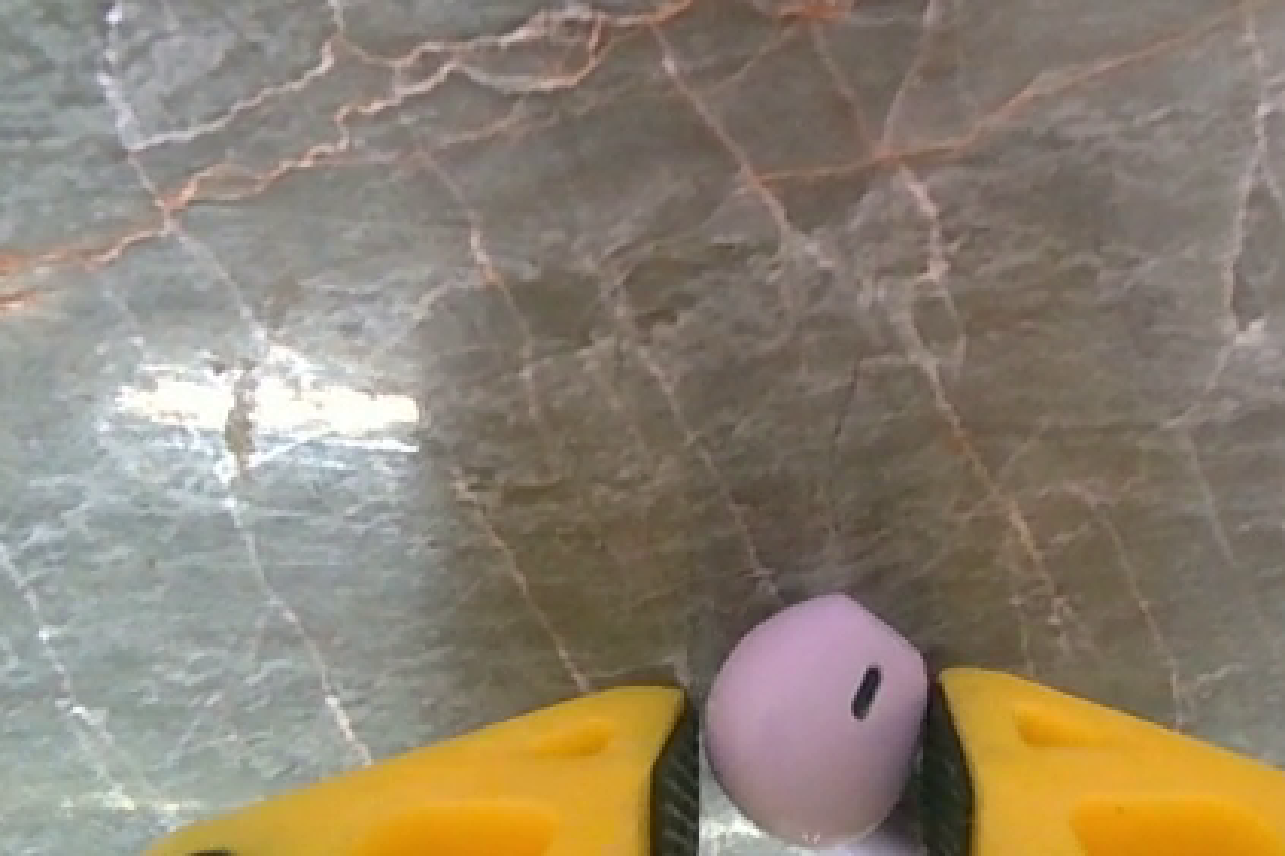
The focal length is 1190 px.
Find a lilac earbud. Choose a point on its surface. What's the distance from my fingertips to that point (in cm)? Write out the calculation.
Where the fingertips would meet: at (812, 721), depth ≈ 9.3 cm
Lilac earbud: at (812, 723), depth ≈ 8.4 cm
Forward = object depth − fingertip depth = 8.4 − 9.3 = -0.9 cm
Right of the fingertips ≈ 0.0 cm
Down from the fingertips ≈ -0.3 cm
Distance = √(forward² + right² + down²) = √((-0.9)² + 0.0² + (-0.3)²) = 0.9 cm
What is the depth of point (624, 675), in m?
0.090
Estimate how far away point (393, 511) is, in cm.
8.5
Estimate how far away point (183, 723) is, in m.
0.091
